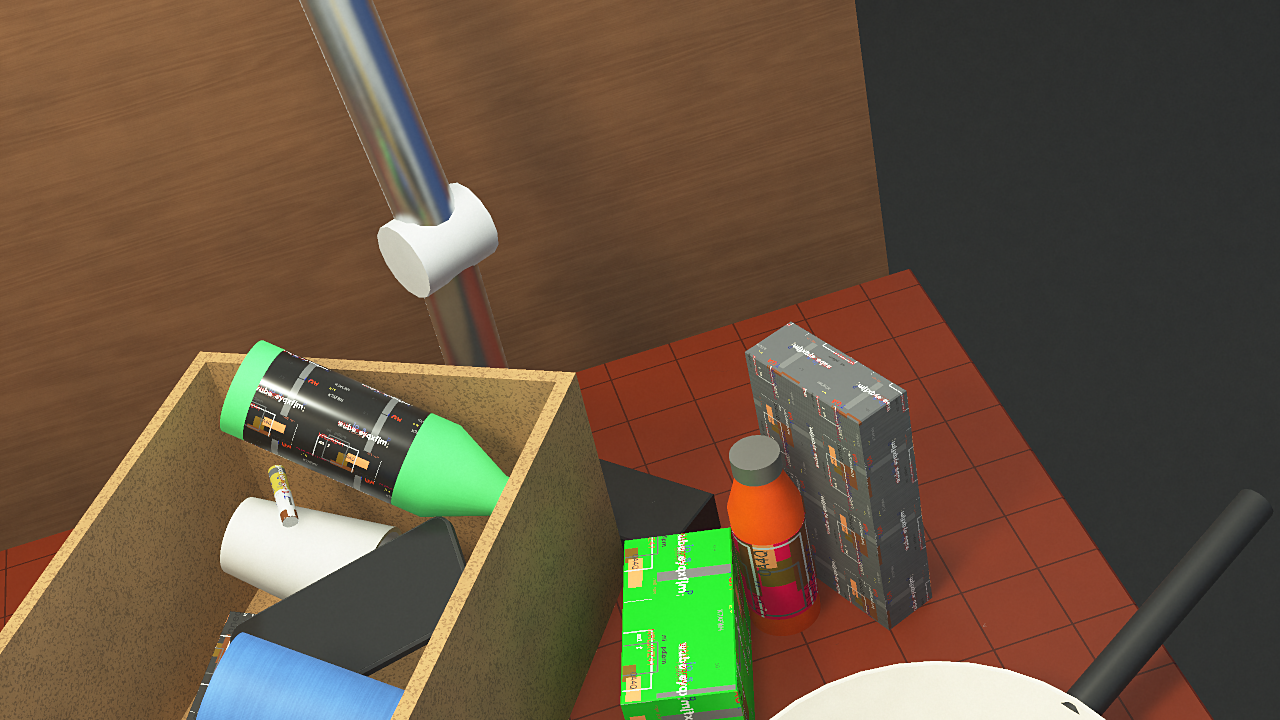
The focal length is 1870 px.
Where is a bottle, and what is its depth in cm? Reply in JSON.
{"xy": [771, 539], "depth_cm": 110.1}
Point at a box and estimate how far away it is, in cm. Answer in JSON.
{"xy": [846, 469], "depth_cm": 107.5}
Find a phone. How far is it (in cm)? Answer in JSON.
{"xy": [370, 603], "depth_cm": 109.8}
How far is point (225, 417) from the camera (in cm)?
110.1
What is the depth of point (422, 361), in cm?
146.7
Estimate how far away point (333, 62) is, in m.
1.159
